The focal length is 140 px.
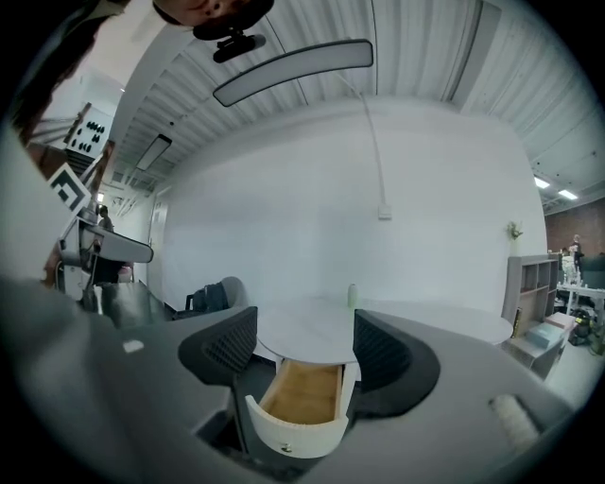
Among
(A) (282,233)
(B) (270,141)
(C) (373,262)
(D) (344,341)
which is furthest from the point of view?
(B) (270,141)

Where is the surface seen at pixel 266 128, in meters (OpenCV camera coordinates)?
(-0.434, -1.211, 1.304)

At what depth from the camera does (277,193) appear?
113.6 cm

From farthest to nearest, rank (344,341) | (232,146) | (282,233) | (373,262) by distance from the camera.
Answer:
(232,146), (282,233), (373,262), (344,341)

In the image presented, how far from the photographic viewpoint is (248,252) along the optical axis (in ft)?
3.810

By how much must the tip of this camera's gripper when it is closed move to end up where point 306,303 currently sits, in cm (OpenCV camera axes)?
(1.4, 33.3, 67.9)

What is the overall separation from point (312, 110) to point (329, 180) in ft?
2.907

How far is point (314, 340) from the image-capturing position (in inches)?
16.44

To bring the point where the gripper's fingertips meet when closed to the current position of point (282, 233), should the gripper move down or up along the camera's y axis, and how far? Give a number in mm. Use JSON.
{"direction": "up", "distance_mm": 92}

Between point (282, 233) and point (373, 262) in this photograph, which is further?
point (282, 233)

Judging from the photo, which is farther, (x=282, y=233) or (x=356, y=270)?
(x=282, y=233)

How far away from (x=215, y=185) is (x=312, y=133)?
119.8 centimetres

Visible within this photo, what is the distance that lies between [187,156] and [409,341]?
313.3 cm

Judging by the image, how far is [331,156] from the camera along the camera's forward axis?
102.9 cm

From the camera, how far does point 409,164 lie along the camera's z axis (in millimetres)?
833

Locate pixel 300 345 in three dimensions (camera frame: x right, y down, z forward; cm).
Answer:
(-1.7, 34.1, 38.7)

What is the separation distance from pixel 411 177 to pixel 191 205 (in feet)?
7.774

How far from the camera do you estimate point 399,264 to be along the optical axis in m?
0.800

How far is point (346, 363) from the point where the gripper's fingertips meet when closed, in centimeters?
39.0

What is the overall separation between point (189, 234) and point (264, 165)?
1274 millimetres

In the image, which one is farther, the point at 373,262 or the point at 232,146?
the point at 232,146

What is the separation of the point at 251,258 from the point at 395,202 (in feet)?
3.836

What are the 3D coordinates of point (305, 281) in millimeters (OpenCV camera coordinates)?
(2, 306, 977)

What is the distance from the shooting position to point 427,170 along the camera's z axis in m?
0.785

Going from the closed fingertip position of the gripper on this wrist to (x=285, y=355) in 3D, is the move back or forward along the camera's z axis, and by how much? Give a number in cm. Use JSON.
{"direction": "forward", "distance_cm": 22.8}

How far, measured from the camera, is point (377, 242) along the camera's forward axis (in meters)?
0.860

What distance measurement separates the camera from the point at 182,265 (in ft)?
4.890
